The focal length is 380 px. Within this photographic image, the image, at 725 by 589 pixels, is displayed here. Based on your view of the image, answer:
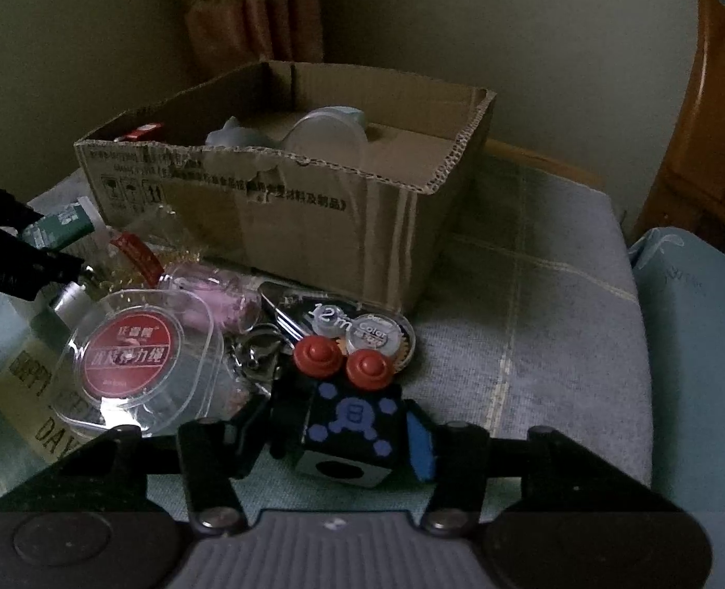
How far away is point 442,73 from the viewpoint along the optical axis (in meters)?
0.742

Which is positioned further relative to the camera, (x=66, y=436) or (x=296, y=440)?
(x=66, y=436)

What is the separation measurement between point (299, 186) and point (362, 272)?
0.166ft

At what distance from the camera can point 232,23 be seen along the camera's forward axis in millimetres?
512

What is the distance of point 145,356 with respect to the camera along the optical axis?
0.134 meters

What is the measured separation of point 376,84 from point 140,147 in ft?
0.828

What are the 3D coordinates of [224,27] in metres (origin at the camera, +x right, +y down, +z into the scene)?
(-0.227, -0.469, 0.522)

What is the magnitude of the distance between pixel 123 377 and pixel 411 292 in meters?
0.135

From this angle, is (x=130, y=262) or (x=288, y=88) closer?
(x=130, y=262)

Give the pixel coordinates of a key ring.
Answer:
[255,349]

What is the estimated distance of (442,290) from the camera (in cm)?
22.1

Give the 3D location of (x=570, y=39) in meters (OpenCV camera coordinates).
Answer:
(0.421, -0.510, 0.562)

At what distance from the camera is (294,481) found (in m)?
0.142

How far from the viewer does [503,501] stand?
13.6 centimetres

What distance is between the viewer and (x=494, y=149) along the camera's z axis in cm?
37.6

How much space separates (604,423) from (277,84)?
0.431 metres

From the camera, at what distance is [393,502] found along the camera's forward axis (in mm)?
137

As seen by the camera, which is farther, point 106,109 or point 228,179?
point 106,109
